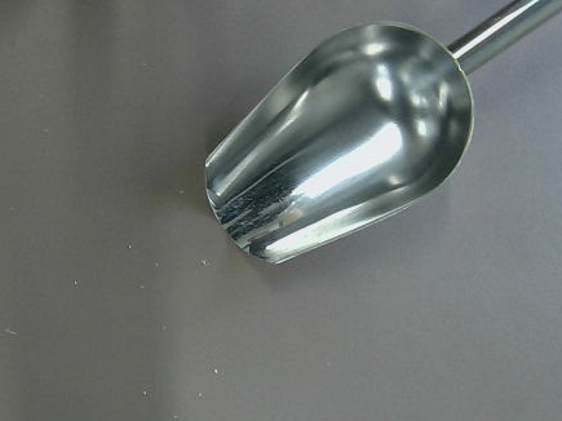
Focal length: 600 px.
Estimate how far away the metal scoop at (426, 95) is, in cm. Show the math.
Real span ~ 8.0 cm
Opposite edges: (378, 23), (463, 150)
Span in pixels = sqrt((463 - 378)**2 + (150 - 23)**2) = 153 px
Depth = focal length * real span / span in pixels = 600 * 8.0 / 153 = 31.4 cm
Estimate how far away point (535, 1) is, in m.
0.305
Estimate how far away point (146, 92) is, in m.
0.348
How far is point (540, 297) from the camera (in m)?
0.343
